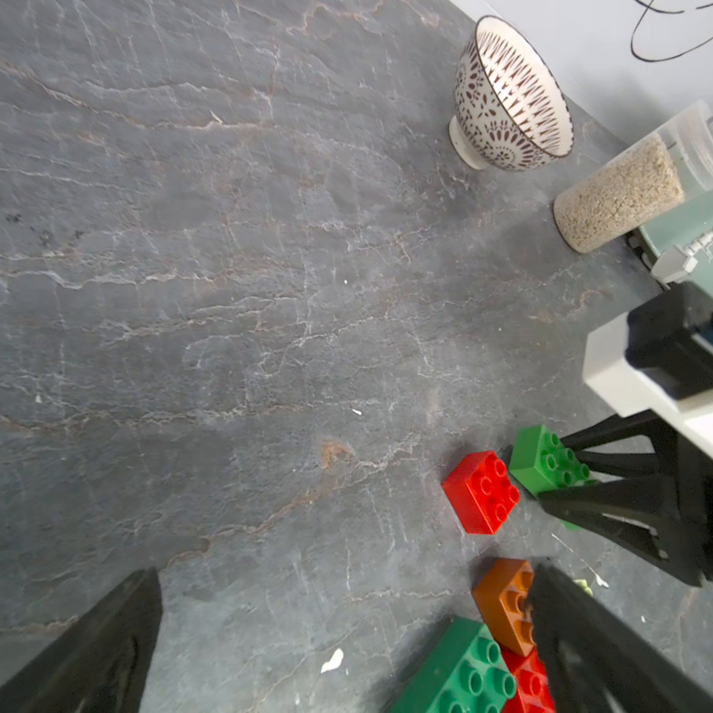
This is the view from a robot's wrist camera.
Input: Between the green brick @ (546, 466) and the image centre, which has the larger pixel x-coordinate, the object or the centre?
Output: the object
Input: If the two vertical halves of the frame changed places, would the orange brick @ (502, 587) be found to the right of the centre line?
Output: no
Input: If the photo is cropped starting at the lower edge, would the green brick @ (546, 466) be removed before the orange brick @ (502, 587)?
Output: no
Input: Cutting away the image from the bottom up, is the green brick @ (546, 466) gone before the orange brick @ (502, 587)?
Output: no
